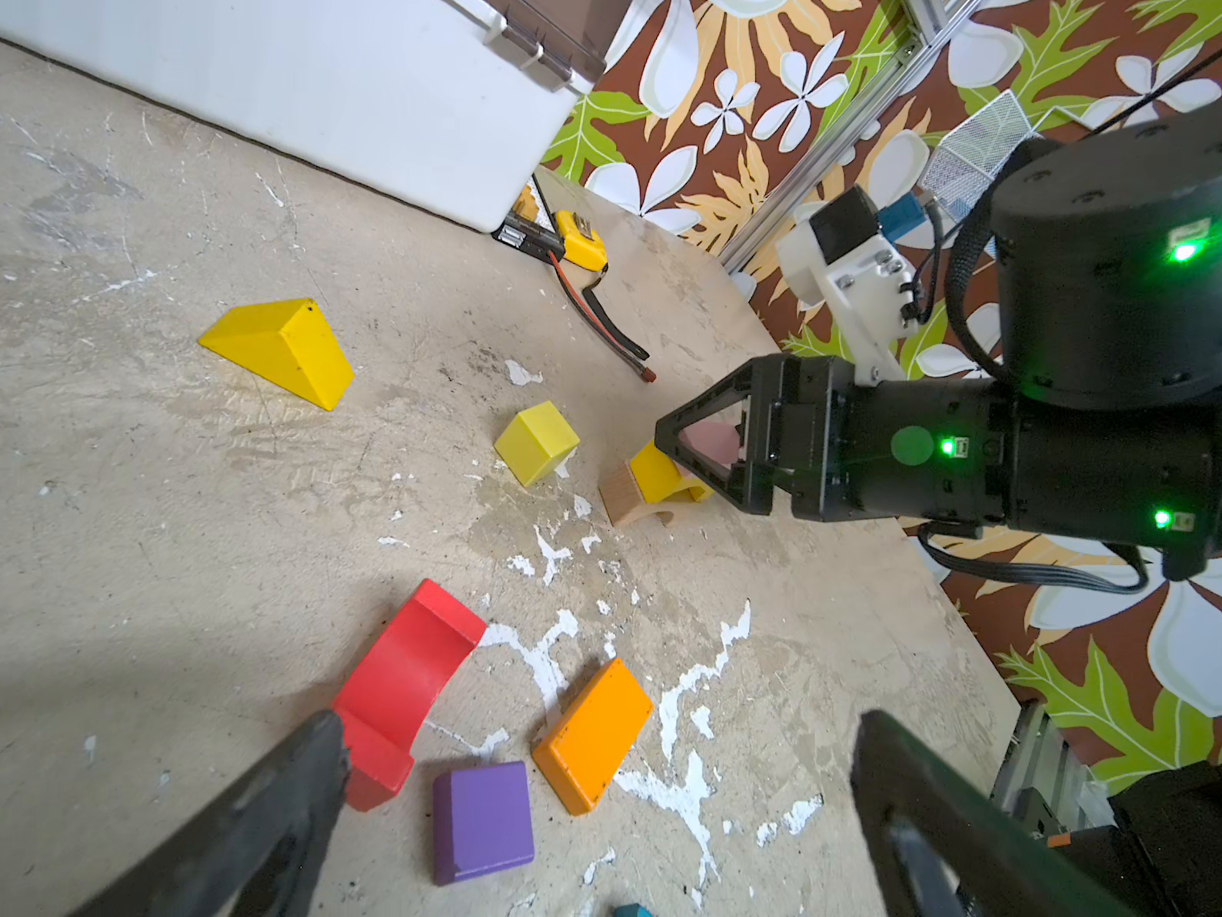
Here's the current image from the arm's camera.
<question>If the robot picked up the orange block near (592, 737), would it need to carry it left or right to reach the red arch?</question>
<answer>left</answer>
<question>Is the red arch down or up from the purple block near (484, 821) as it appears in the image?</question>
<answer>up</answer>
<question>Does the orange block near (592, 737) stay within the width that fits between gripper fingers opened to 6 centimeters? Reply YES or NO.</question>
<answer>YES</answer>
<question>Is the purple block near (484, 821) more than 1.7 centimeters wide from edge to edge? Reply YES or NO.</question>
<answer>YES</answer>
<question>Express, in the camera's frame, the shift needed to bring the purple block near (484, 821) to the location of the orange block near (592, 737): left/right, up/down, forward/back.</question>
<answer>right: 3.6 centimeters; up: 0.5 centimeters; forward: 4.3 centimeters</answer>
